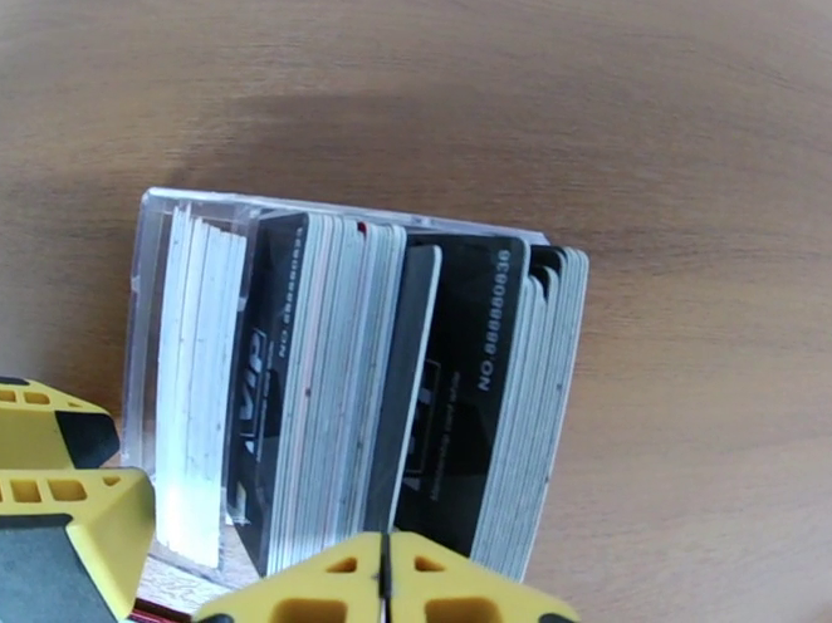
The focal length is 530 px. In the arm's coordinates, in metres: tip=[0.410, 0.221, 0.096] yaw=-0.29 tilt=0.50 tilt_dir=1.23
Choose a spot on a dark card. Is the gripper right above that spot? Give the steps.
Dark card: pixel (406, 387)
Spot straight below the gripper: (412, 511)
Offset right in the picture ≈ -0.002 m
Offset up in the picture ≈ 0.027 m
Picture right, in the arm's axes = (cos(yaw), sin(yaw)) = (cos(-0.29), sin(-0.29)) = (0.958, -0.286)
Picture up, in the arm's axes = (-sin(yaw), cos(yaw)) = (0.286, 0.958)
Move = offset right × picture right + offset up × picture up = -0.002 × (0.958, -0.286) + 0.027 × (0.286, 0.958) = (0.006, 0.026) m
New position = tip + move = (0.410, 0.221) + (0.006, 0.026) = (0.416, 0.247) m
Distance to move = √(0.006² + 0.026²) = 0.027 m
Lined up (within 0.02 m)? 0.027 ≥ 0.02, so no
